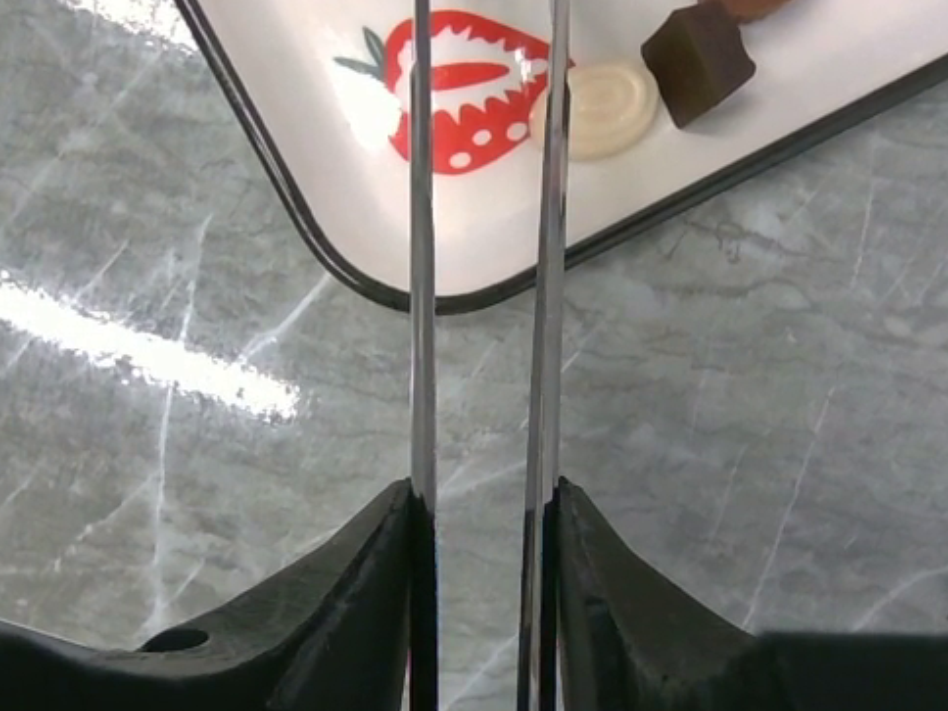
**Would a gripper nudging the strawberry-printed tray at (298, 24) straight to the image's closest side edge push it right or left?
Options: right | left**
left

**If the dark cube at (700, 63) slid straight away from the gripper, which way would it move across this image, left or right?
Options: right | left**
right

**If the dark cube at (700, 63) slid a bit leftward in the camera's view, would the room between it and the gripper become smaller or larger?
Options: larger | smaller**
smaller

